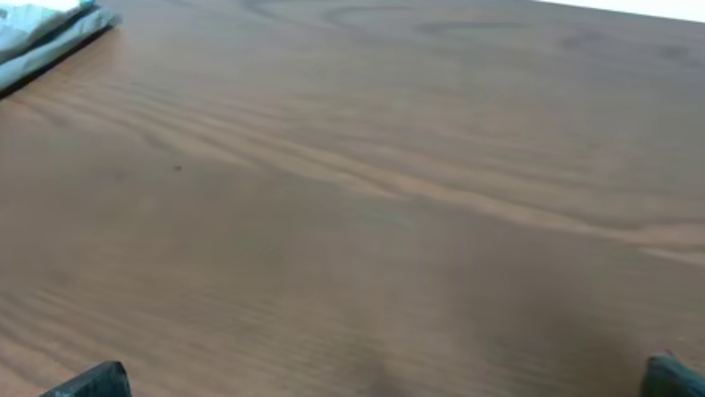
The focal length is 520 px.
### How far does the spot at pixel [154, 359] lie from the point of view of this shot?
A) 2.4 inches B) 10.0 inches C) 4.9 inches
B) 10.0 inches

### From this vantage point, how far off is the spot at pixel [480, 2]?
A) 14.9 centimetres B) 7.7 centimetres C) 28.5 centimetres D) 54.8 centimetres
D) 54.8 centimetres

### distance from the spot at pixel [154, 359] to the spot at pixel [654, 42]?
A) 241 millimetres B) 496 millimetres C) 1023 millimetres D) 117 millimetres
B) 496 millimetres

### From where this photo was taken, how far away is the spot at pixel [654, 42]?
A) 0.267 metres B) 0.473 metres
B) 0.473 metres

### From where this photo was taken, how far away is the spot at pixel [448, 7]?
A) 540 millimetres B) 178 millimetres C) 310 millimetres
A) 540 millimetres

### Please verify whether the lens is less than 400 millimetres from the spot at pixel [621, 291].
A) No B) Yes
B) Yes

